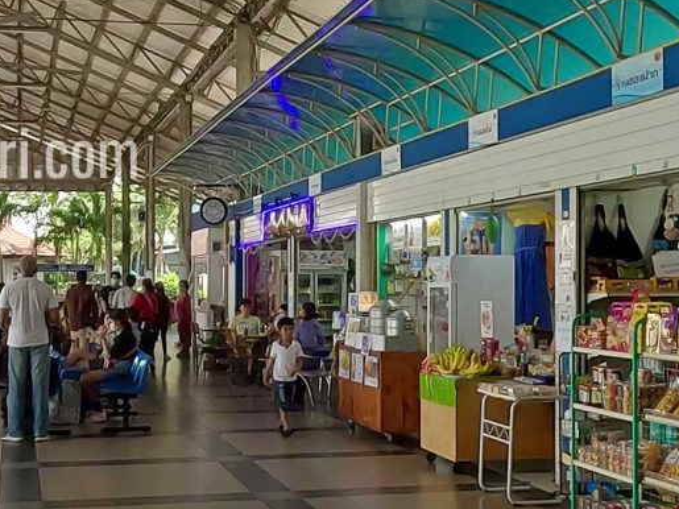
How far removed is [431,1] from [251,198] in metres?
11.2

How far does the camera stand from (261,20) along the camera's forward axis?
15.2m

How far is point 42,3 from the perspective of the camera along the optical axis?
2007 cm

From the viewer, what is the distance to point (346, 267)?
13629 mm

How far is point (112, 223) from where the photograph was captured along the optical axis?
116 ft

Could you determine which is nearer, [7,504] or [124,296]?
[7,504]

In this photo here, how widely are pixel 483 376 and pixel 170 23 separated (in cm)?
1132

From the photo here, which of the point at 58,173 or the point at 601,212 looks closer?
the point at 601,212

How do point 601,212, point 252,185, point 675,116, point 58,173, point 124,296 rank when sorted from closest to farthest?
point 675,116, point 601,212, point 124,296, point 252,185, point 58,173

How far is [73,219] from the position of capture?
33444mm

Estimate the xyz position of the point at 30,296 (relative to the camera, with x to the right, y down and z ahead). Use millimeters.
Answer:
(-2475, 333, 8803)

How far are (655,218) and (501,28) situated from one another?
1.69 m

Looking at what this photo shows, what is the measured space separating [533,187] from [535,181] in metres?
0.05

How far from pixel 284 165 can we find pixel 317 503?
989 centimetres

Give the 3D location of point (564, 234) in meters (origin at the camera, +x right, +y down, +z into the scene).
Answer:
(1.45, -0.13, 7.50)

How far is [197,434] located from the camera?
31.3 ft

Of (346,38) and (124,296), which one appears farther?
(124,296)

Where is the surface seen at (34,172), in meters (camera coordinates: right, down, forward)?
(-9.61, -2.61, 34.67)

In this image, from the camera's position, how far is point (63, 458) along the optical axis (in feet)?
27.0

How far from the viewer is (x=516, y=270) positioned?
8.95 metres

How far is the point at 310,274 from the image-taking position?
14615mm

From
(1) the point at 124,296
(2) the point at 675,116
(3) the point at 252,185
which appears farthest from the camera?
(3) the point at 252,185

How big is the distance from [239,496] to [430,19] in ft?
11.6
